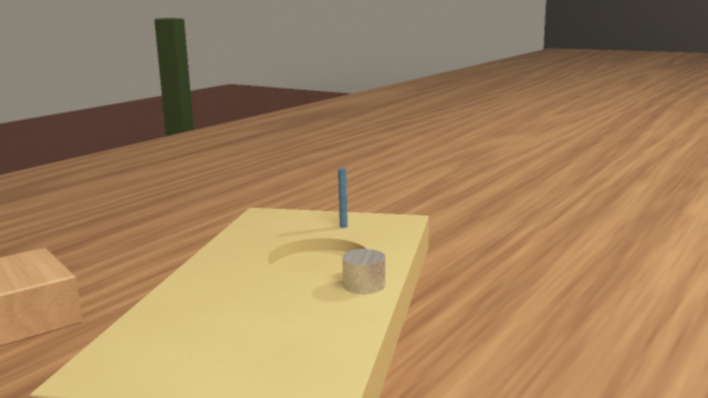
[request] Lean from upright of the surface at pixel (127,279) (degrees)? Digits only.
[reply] 90
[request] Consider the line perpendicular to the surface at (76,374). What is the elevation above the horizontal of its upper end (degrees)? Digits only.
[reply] 90
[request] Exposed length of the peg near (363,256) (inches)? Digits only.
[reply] 0.5
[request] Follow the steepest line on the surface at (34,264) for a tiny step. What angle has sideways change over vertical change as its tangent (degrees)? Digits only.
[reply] 90
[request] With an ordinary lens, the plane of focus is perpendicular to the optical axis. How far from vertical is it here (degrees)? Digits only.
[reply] 17
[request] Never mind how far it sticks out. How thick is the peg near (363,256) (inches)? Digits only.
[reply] 0.7
